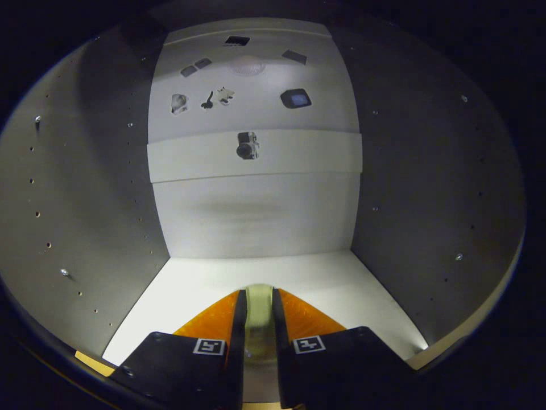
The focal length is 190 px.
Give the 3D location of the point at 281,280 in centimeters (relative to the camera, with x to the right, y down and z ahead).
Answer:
(1.4, 11.7, 23.5)

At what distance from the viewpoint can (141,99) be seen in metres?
0.192

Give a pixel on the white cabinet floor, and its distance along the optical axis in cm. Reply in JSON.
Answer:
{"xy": [322, 285], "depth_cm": 22.0}

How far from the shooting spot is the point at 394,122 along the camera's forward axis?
0.166 metres

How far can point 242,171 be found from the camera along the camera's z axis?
10.27 inches

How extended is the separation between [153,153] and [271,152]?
18.4 cm

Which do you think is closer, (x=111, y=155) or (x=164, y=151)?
(x=111, y=155)

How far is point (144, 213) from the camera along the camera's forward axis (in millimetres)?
231

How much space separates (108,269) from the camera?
0.434 feet

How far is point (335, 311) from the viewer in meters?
0.172

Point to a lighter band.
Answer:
[311,153]

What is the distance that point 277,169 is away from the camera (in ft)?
0.867

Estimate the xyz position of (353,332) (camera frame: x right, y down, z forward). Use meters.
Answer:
(0.041, 0.068, 0.063)

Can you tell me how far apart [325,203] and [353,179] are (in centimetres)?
6.5

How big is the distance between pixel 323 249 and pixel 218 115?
301 millimetres

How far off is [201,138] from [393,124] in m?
0.260

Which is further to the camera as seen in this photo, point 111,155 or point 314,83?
point 314,83

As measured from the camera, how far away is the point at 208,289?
21.2 centimetres
